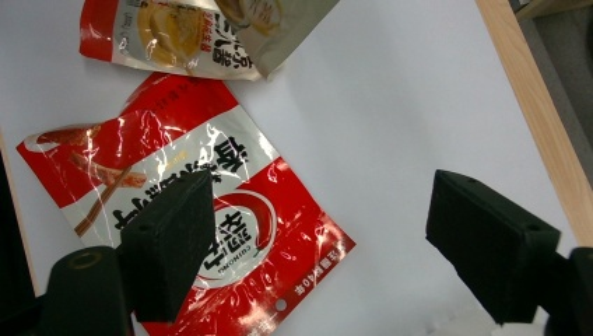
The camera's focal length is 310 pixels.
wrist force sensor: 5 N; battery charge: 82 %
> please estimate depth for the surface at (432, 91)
32.9 cm
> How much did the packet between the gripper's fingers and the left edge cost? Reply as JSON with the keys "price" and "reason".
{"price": null, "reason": "The photo can't show what the packet cost."}
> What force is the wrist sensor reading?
The wrist force sensor reads 5 N.
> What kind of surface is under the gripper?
It is a plain white surface with a light wooden edge.
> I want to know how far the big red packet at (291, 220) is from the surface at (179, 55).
16.1 cm
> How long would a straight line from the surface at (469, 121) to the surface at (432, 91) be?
5.3 cm
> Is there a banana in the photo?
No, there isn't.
